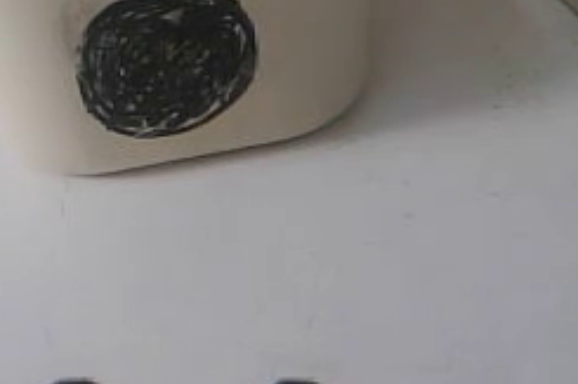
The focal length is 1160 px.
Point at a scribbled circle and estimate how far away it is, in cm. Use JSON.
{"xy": [168, 53], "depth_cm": 45.5}
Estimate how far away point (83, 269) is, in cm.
44.5
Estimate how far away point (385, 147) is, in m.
0.481
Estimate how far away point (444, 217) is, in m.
0.439
